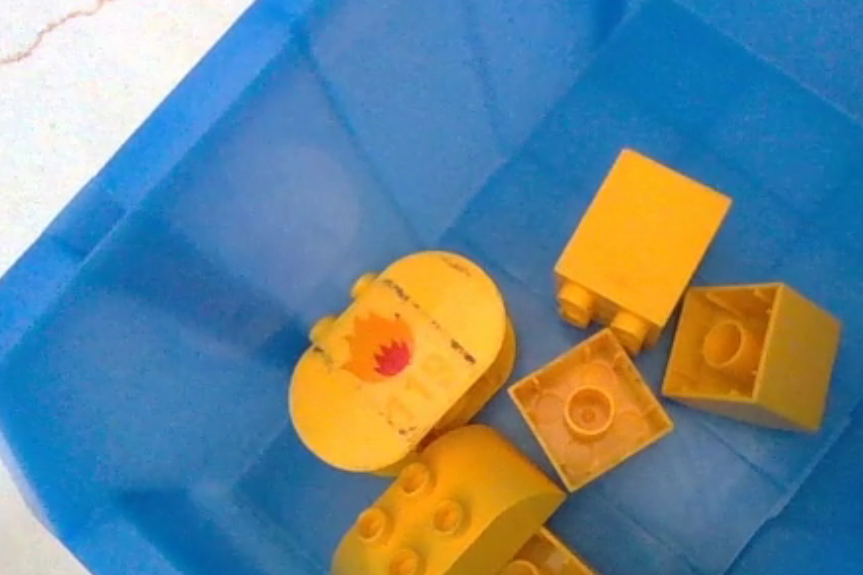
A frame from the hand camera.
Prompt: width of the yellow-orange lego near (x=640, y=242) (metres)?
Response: Around 0.031 metres, I'd say.

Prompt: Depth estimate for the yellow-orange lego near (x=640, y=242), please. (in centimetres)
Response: Maybe 19.5 centimetres.

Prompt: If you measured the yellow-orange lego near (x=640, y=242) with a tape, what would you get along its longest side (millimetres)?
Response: 44 millimetres or so.

